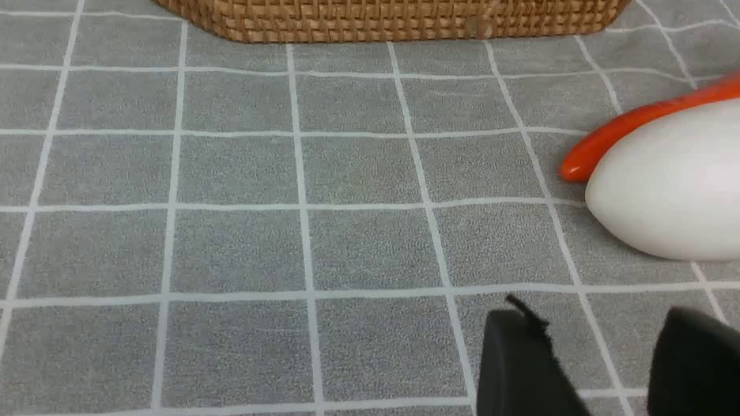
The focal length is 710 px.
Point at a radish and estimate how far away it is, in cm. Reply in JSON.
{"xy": [710, 176], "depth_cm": 23.6}
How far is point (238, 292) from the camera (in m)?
0.239
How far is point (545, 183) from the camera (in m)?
0.287
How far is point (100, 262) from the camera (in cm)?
24.2
